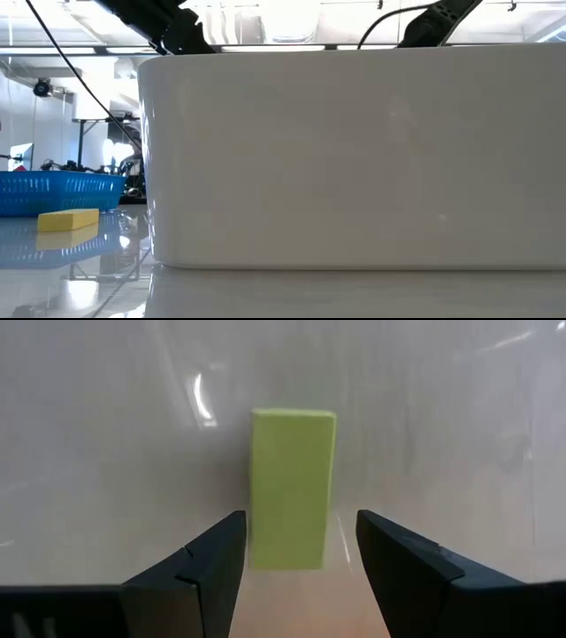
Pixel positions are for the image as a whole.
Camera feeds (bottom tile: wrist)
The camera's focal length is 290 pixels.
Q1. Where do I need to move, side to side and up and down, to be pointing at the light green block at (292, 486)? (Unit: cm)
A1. 0.6 cm to the left and 1.4 cm up

